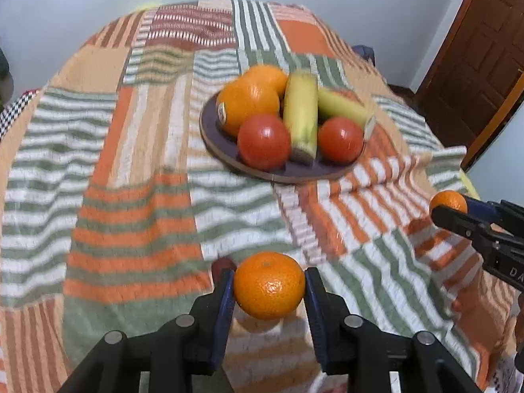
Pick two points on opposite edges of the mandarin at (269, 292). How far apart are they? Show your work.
Actual size ≈ 3.2 cm
Opposite edges: (269, 251), (269, 320)
Apparent size = 320 - 251 = 69 px
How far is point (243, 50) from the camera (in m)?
0.380
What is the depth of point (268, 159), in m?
0.210
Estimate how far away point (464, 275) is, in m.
0.199
